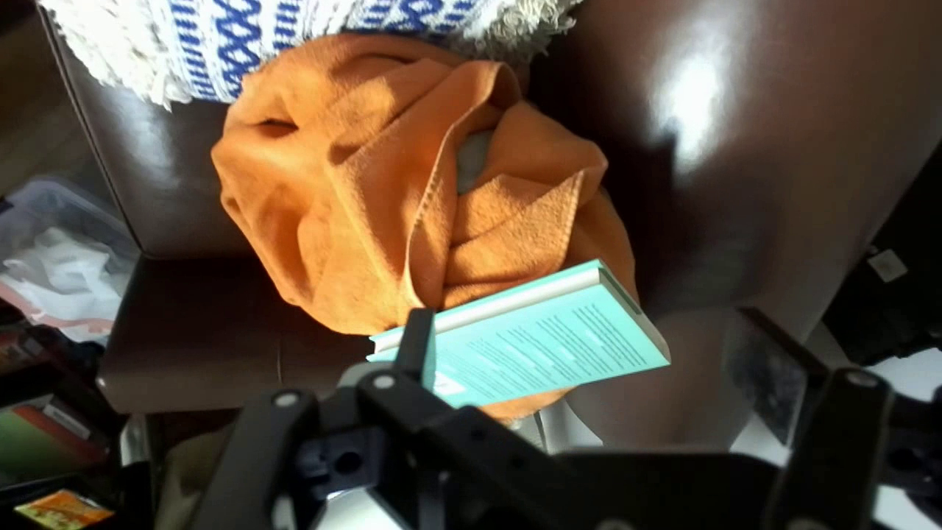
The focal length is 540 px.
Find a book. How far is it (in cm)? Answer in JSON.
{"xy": [557, 333], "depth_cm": 45.4}
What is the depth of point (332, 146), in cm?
48.8
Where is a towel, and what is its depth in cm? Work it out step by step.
Position in the image: (355, 116)
Edge pixels: (399, 36), (436, 308)
Apparent span = sqrt((436 - 399)**2 + (308 - 36)**2) = 275 px
Real span ~ 26.4 cm
Distance from the camera = focal length * real span / apparent span = 540 * 26.4 / 275 = 51.8 cm
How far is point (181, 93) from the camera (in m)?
0.612
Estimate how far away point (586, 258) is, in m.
0.480
